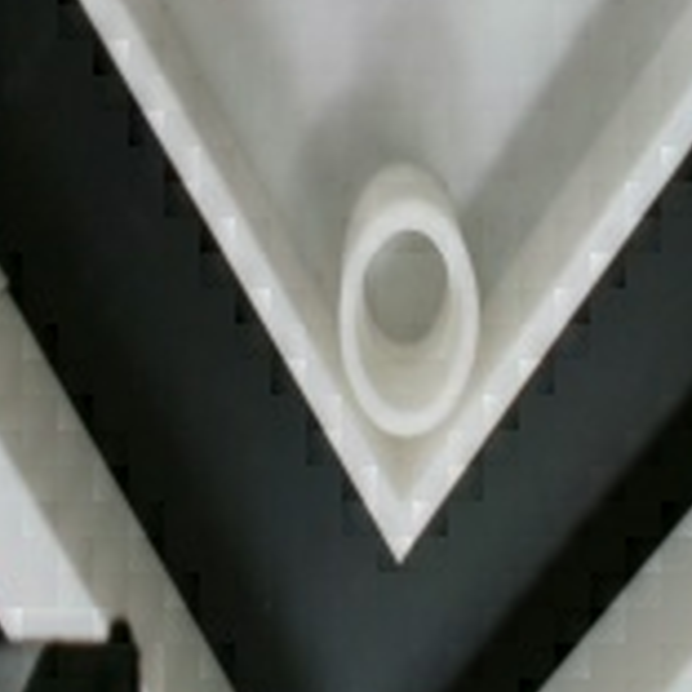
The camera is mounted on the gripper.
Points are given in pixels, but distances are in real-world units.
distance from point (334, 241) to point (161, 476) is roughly 6 cm
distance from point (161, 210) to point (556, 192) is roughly 10 cm
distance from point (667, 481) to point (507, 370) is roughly 7 cm
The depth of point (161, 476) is 20 cm.
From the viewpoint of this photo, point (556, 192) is 18 cm away.
